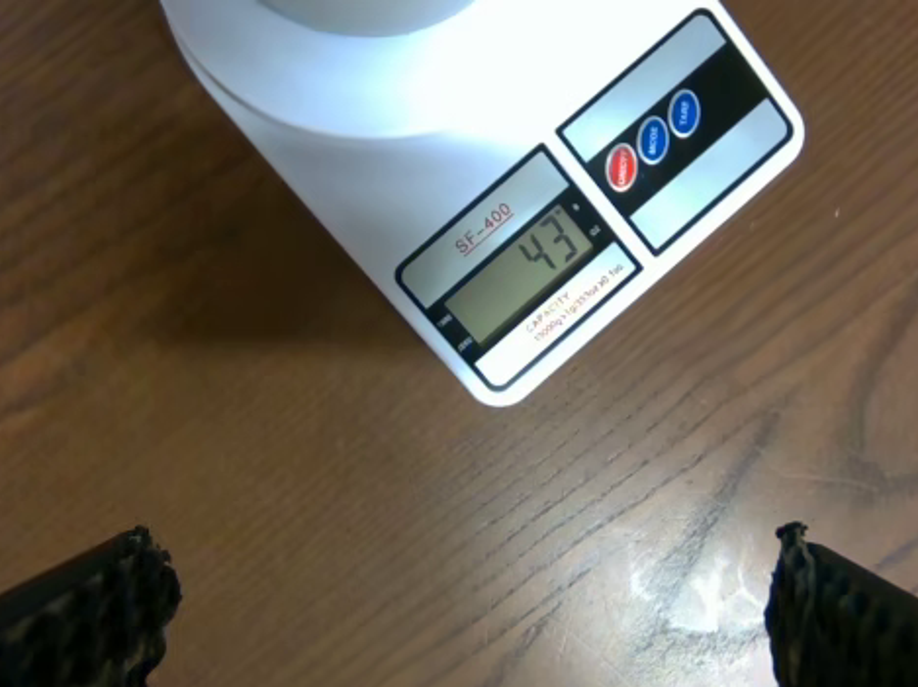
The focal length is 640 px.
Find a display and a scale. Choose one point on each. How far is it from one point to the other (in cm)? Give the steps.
Display: at (547, 251), depth ≈ 21.7 cm
Scale: at (521, 143), depth ≈ 21.3 cm
Difference across the image ≈ 3.7 cm
Depth difference = 21.7 - 21.3 = 0.4 cm
Straight-line distance = √(difference across the image² + depth difference²) = √(3.7² + 0.4²) = 3.7 cm
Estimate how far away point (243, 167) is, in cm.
23.3
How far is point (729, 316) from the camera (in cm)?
23.7
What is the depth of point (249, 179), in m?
0.233
